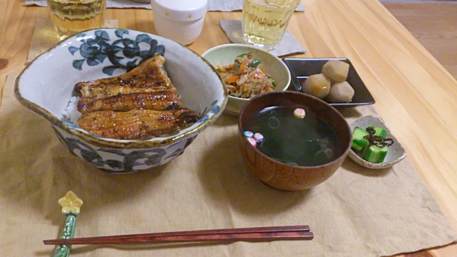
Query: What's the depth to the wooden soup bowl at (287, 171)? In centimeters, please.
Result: 43.9
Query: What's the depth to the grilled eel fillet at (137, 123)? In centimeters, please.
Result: 46.8
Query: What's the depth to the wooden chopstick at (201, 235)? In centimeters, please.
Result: 43.0
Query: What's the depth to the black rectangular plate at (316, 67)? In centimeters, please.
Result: 63.2
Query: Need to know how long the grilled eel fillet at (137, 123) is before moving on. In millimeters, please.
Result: 113
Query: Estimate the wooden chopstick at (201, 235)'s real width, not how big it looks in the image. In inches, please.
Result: 0.3
